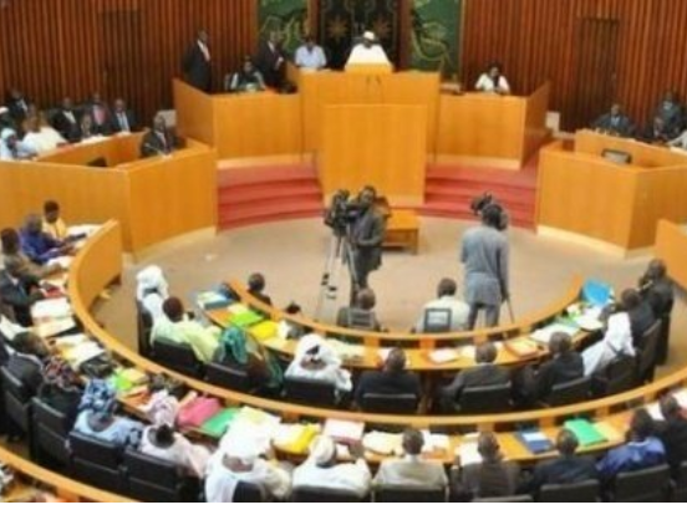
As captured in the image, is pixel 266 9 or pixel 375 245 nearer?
pixel 375 245

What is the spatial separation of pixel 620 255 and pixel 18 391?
284 inches

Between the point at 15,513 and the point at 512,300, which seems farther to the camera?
the point at 512,300

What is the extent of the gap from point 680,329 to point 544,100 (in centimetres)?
570

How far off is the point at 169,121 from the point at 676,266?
791cm

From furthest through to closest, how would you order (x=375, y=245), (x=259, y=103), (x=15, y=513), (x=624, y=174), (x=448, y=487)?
(x=259, y=103) → (x=624, y=174) → (x=375, y=245) → (x=448, y=487) → (x=15, y=513)

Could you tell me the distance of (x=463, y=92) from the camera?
50.8ft

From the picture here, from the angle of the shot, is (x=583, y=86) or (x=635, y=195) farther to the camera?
(x=583, y=86)

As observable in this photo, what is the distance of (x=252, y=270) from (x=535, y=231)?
141 inches

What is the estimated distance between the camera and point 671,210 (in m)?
12.6

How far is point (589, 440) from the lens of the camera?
7.30m

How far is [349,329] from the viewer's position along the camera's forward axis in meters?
9.27

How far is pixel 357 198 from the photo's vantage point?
1069cm

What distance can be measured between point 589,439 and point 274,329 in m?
2.83

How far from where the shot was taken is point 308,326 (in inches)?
356

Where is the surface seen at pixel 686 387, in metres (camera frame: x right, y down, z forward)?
(2.49, 0.94, 8.12)

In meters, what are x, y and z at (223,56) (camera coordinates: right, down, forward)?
(-1.76, -2.95, 16.52)

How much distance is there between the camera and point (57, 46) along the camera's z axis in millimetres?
14959

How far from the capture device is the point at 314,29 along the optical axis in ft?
55.2

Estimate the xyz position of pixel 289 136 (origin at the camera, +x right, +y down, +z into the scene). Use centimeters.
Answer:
(-73, -163, 1506)

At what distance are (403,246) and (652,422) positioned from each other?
5996 millimetres

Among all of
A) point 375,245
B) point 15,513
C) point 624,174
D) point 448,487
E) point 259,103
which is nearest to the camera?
point 15,513

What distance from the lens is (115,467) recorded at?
7.14 metres
